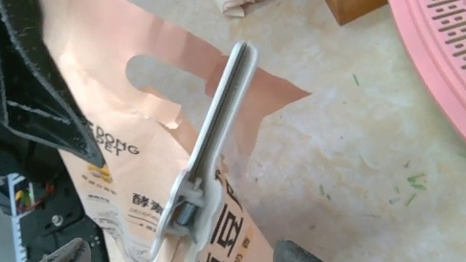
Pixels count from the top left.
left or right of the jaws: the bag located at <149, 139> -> Left
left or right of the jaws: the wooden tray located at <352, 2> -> Right
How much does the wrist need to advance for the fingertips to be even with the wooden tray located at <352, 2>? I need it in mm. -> About 362 mm
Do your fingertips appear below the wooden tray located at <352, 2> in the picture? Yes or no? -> Yes
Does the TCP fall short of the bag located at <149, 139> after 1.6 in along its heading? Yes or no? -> Yes
